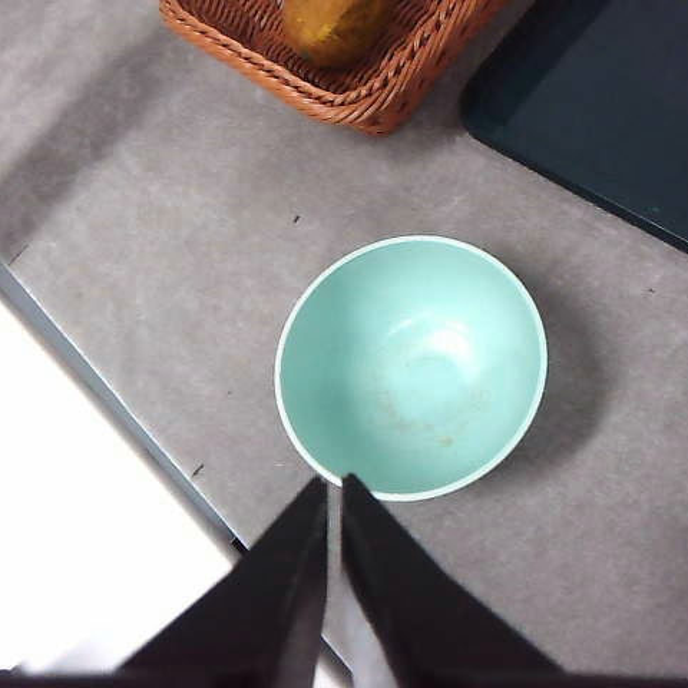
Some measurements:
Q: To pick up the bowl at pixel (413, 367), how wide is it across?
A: About 4.7 inches.
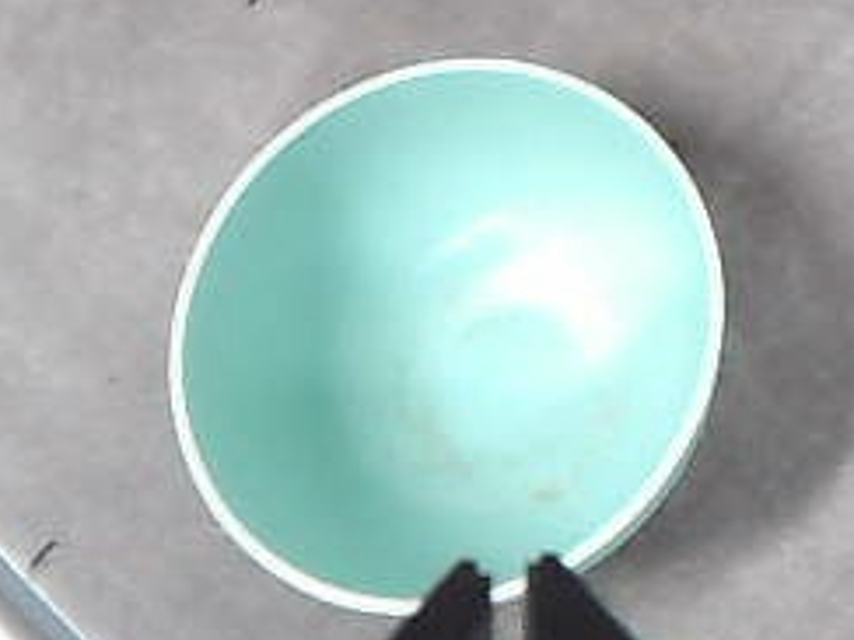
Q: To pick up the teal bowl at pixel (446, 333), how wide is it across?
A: About 4.6 inches.
